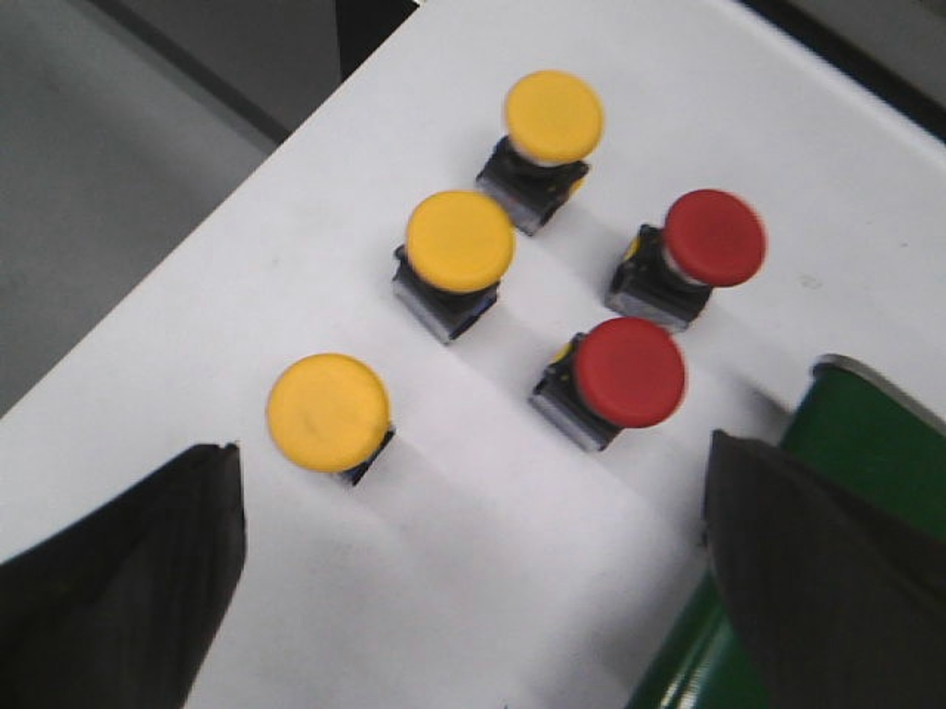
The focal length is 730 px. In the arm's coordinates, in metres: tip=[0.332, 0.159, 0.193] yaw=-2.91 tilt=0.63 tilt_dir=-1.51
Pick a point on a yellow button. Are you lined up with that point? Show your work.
Yellow button: at (330, 409)
Going straight down, the gripper lands at: (400, 521)
Offset right in the image ≈ -0.028 m
Offset up in the image ≈ 0.034 m
Image right, in the arm's axes = (cos(yaw), sin(yaw)) = (cos(-2.91), sin(-2.91)) = (-0.973, -0.230)
Image up, in the arm's axes = (-sin(yaw), cos(yaw)) = (0.230, -0.973)
Move = offset right × image right + offset up × image up = -0.028 × (-0.973, -0.230) + 0.034 × (0.230, -0.973) = (0.035, -0.027) m
Goal = tip + move = (0.332, 0.159) + (0.035, -0.027) = (0.367, 0.132) m
Distance to move = √(0.035² + (-0.027)²) = 0.044 m
Lined up (within 0.02 m)? 0.044 ≥ 0.02, so no
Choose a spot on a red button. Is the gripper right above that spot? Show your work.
Red button: at (628, 362)
Going straight down, the gripper lands at: (400, 521)
Offset right in the image ≈ 0.069 m
Offset up in the image ≈ 0.055 m
Image right, in the arm's axes = (cos(yaw), sin(yaw)) = (cos(-2.91), sin(-2.91)) = (-0.973, -0.230)
Image up, in the arm's axes = (-sin(yaw), cos(yaw)) = (0.230, -0.973)
Move = offset right × image right + offset up × image up = 0.069 × (-0.973, -0.230) + 0.055 × (0.230, -0.973) = (-0.054, -0.069) m
Goal = tip + move = (0.332, 0.159) + (-0.054, -0.069) = (0.278, 0.090) m
Distance to move = √((-0.054)² + (-0.069)²) = 0.088 m
Lined up (within 0.02 m)? 0.088 ≥ 0.02, so no
